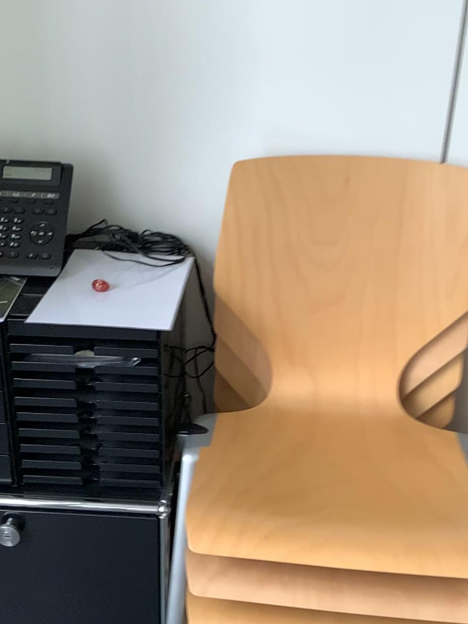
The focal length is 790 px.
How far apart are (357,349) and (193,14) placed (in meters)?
0.62

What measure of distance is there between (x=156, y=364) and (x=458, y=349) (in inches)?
20.9

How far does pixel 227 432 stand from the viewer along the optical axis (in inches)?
50.4

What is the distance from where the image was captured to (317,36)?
4.25ft

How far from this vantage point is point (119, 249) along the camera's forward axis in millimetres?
1405

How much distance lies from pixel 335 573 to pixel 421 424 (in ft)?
1.27

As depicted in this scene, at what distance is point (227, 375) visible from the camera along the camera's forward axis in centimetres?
144

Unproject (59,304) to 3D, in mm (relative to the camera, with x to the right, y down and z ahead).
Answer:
(-261, -10, 1181)

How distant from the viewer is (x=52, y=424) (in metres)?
1.27

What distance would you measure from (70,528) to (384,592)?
52 centimetres

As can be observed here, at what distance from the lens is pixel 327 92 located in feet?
4.37

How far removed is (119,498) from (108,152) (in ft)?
2.00

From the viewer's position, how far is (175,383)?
1576 mm

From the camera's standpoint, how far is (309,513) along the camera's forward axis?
3.49 feet

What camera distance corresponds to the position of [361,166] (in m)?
1.33

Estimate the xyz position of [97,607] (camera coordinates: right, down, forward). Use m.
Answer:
(-0.23, 0.49, 1.30)

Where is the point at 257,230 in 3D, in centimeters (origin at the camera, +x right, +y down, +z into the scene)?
(4, -14, 135)

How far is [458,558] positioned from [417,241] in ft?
1.74
